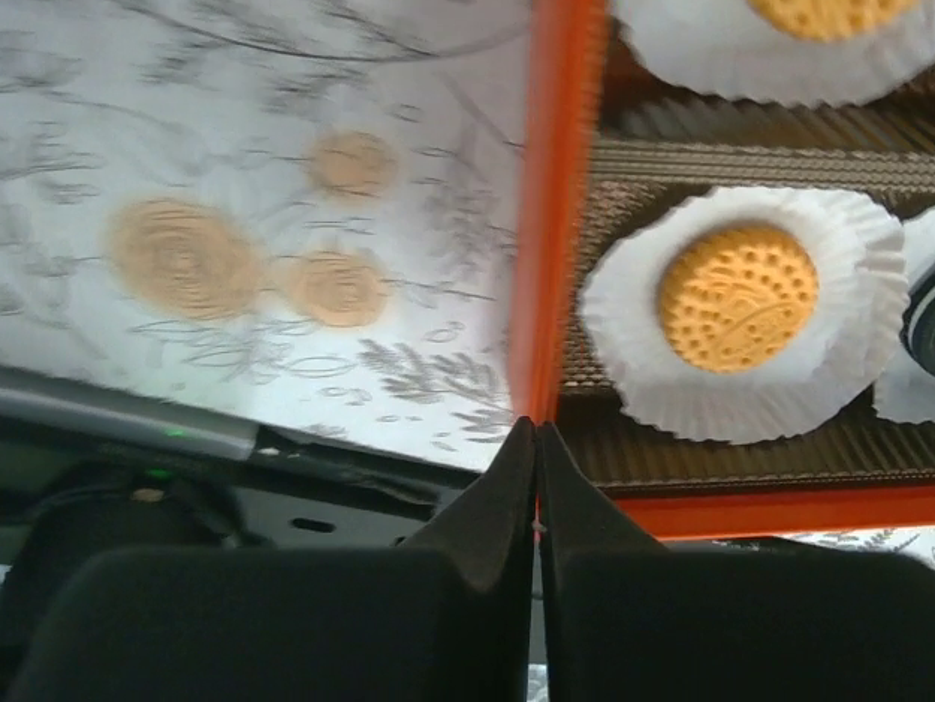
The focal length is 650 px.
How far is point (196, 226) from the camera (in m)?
0.173
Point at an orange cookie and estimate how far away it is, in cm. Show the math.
Position in the image: (741, 282)
Edge pixels: (666, 333), (811, 261)
Apparent size = √((811 - 666)² + (333 - 261)²) = 162 px
True size ≈ 4.7 cm
Depth = focal length × true size / apparent size = 650 × 4.7 / 162 = 18.9 cm
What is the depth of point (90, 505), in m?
0.203
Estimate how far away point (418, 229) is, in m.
0.182
